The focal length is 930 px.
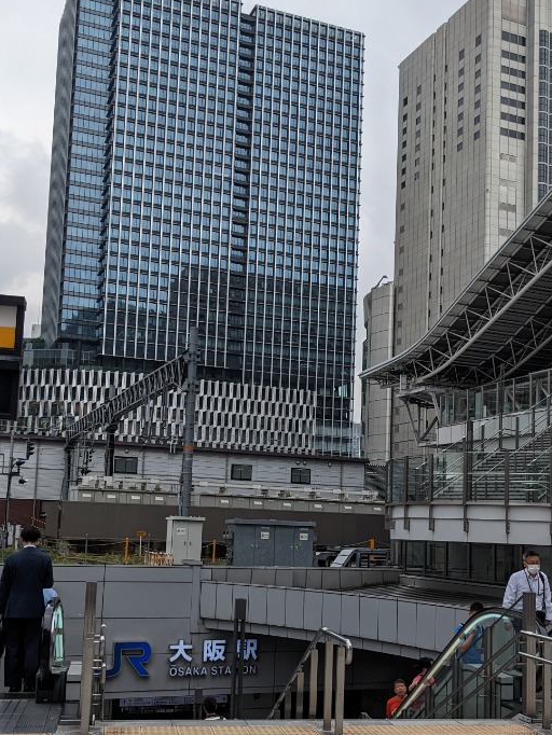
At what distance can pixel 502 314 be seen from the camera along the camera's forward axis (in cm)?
4321

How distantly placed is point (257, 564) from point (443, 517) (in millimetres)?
8488

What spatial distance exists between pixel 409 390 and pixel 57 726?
45321 millimetres

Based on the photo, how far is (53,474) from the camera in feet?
235

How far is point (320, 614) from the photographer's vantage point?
25.6 metres

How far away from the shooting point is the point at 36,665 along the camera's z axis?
29.9ft

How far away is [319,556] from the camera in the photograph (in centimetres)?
4293

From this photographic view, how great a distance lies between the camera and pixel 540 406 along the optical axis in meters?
34.3

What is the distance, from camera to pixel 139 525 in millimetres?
48297

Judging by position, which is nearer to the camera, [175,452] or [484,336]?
[484,336]

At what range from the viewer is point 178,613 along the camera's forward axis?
27.0 m

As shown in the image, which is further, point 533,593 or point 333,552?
point 333,552

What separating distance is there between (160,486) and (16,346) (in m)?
38.0

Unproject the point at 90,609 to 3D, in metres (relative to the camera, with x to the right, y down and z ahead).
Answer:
(-1.45, 1.89, 7.18)

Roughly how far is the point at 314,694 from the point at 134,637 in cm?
1833

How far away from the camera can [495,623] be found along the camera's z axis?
1041 centimetres

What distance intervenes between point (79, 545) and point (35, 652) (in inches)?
1203

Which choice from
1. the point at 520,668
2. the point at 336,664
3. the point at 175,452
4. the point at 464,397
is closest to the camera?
the point at 336,664

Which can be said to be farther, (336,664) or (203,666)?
(203,666)

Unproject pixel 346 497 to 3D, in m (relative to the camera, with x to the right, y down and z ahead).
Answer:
(4.31, 7.93, 55.97)

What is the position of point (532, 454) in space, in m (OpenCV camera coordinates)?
(7.23, 2.45, 25.84)

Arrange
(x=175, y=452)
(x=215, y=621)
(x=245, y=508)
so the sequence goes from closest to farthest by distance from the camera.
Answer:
1. (x=215, y=621)
2. (x=245, y=508)
3. (x=175, y=452)

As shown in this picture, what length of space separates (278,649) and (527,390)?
47.4 ft
